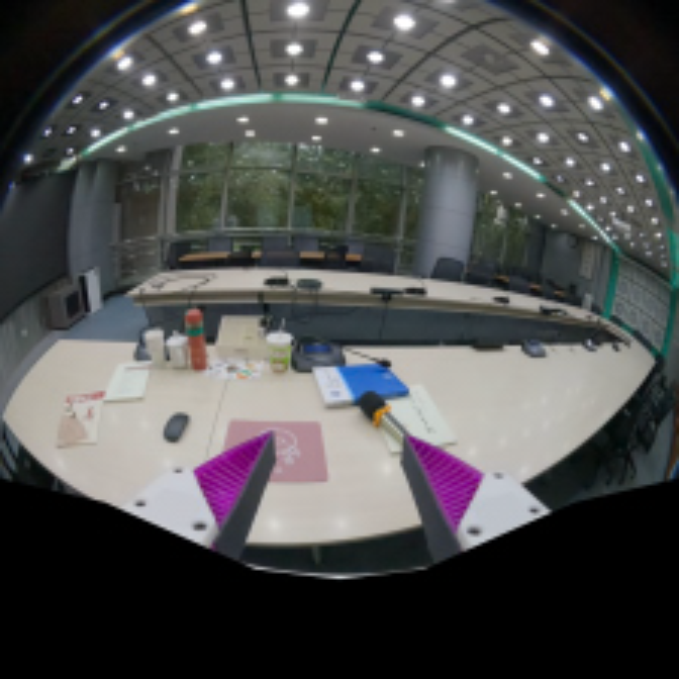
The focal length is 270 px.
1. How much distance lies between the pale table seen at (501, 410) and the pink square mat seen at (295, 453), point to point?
74cm
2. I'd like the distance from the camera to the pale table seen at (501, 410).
82cm
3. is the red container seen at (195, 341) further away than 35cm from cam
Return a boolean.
True
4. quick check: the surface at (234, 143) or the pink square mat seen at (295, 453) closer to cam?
The pink square mat seen at (295, 453)
